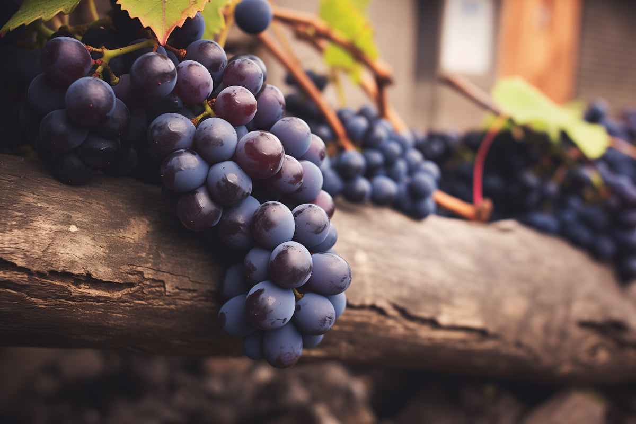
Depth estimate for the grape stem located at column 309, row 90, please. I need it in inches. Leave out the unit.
9.8

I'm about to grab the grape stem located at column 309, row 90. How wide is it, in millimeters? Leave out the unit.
6

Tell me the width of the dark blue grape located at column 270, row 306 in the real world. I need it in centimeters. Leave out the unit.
1.6

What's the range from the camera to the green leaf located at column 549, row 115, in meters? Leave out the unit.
0.306

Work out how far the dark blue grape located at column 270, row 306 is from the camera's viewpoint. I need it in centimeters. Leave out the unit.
15.1

